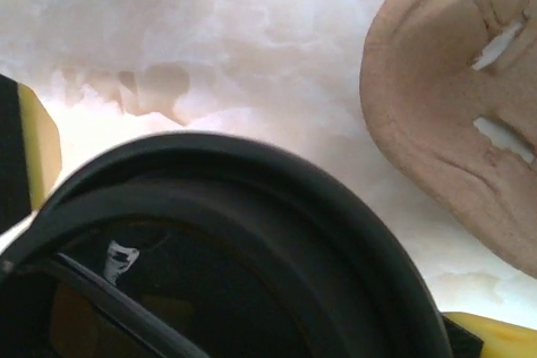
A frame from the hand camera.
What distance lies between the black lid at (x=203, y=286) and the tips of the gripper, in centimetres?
2.8

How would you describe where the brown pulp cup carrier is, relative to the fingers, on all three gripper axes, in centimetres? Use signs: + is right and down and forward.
(9.0, -3.4, 8.6)

